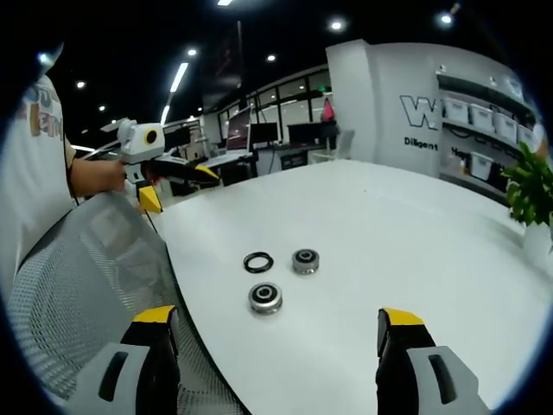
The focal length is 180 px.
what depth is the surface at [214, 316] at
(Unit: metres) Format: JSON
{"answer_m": 0.195}
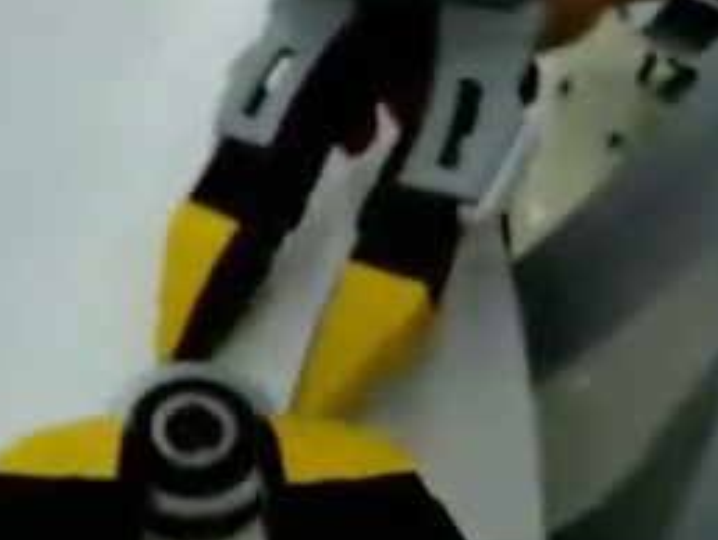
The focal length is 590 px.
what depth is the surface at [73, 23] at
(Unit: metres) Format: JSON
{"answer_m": 0.264}
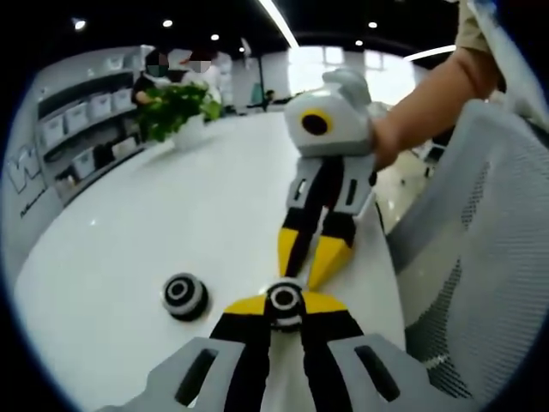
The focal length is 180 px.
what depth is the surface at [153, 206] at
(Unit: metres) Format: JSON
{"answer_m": 0.285}
